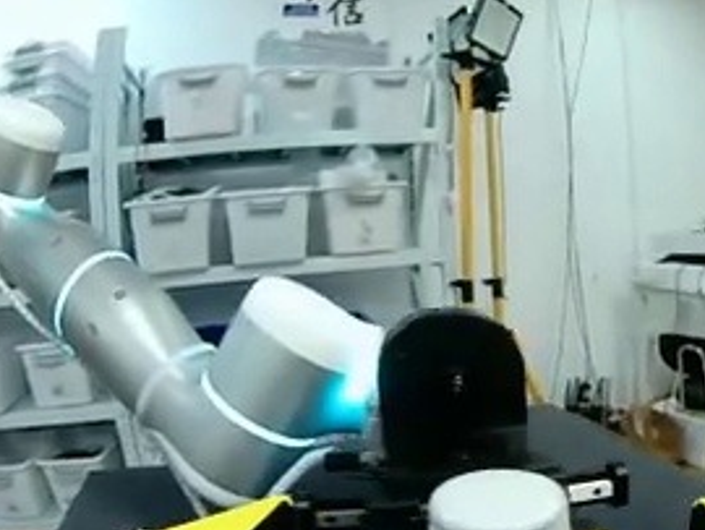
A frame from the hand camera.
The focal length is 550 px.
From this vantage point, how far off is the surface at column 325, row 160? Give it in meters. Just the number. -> 2.18
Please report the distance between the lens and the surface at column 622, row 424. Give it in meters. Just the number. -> 2.30
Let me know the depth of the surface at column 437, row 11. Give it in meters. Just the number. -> 2.33
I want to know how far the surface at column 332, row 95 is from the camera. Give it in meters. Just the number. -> 1.82
